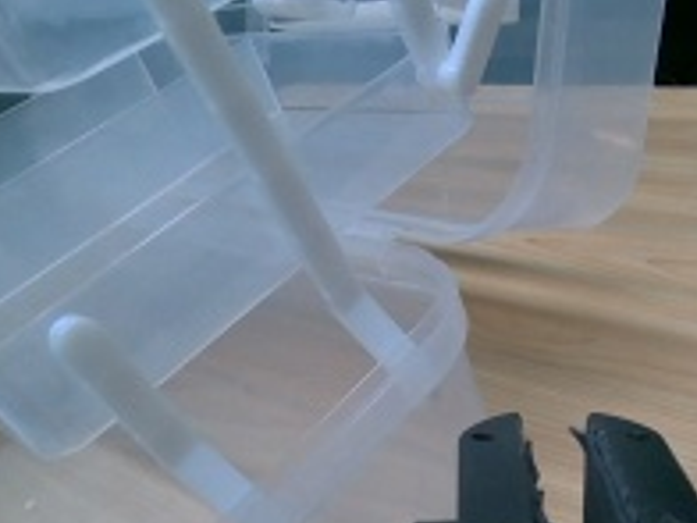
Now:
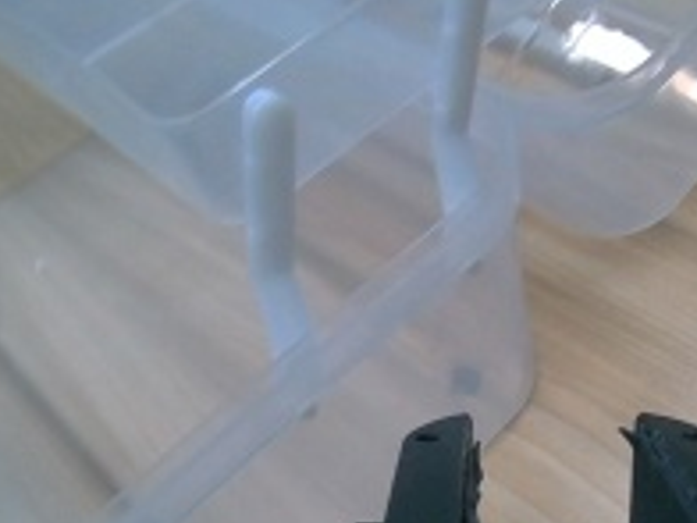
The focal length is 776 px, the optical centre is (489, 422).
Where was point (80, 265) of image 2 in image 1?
[69, 498]
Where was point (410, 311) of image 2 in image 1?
[377, 436]
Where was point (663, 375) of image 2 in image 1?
hidden
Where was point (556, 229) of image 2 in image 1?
[517, 383]
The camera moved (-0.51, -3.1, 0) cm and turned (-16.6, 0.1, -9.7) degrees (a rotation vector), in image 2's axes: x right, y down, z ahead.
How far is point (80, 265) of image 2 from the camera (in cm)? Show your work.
Same point in image 1: (69, 498)
Lens distortion: small
Without the rotation = (69, 498) rotated by (16.6, -0.1, 9.7) degrees = (68, 197)
Shift in y = 197 - 265 = -68 px
Pixels from centre = 197 - 422 = -225 px
Depth = (focal length * move down - pixels from centre * move ahead) / shift = (776 * (-3.1) - (-225) * 0) / (-68) = (-2405.6 - 0) / (-68) = -2405.6 / (-68) = 35.4 cm
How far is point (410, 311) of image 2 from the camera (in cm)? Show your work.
Same point in image 1: (377, 436)
Lens distortion: small
Without the rotation = (377, 436) rotated by (16.6, -0.1, 9.7) degrees = (390, 186)
Shift in y = 186 - 311 = -125 px
Pixels from centre = 186 - 422 = -236 px
Depth = (focal length * move down - pixels from centre * move ahead) / shift = (776 * (-3.1) - (-236) * 0) / (-125) = (-2405.6 - 0) / (-125) = -2405.6 / (-125) = 19.2 cm
